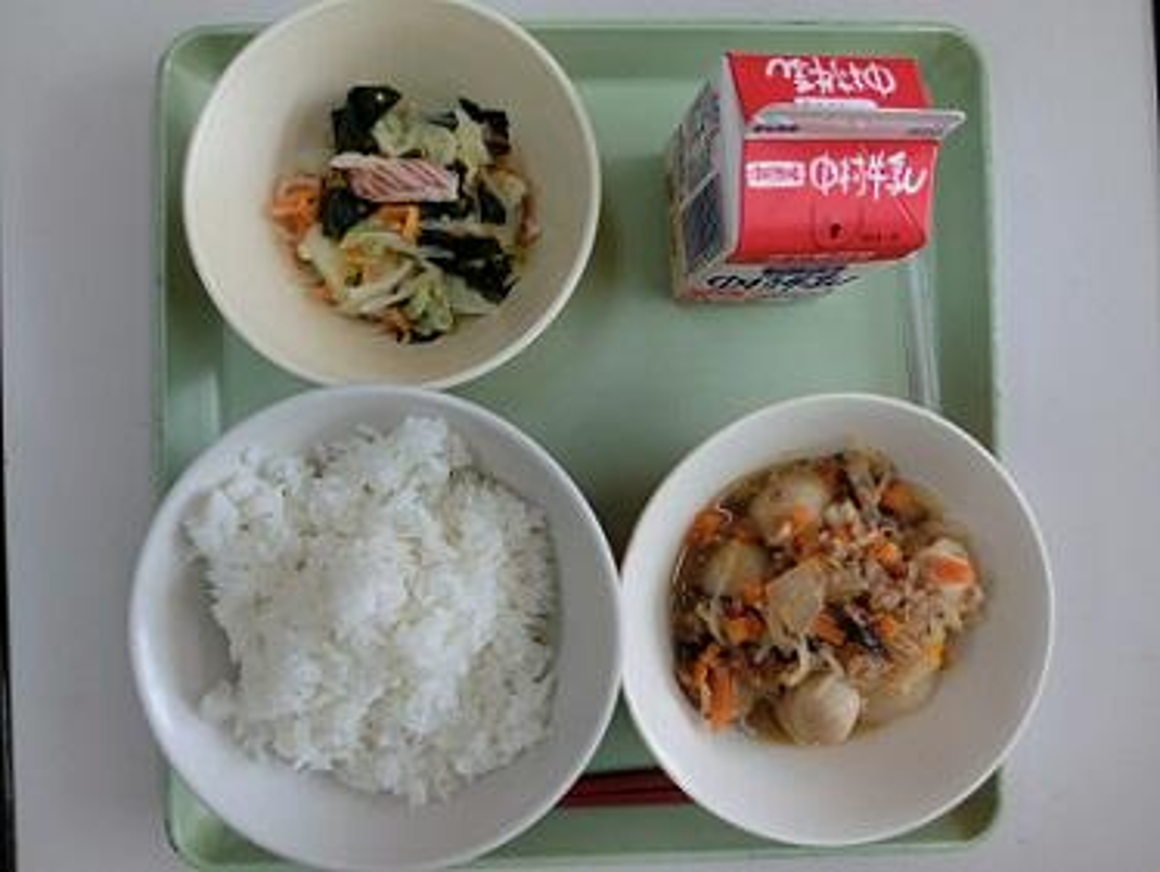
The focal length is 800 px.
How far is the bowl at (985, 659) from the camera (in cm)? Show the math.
Edges: (836, 393), (836, 846)
Real size ~ 16.1 cm
Size in the image = 846 - 393 = 453 px
Distance = focal length * real size / size in the image = 800 * 16.1 / 453 = 28.4 cm
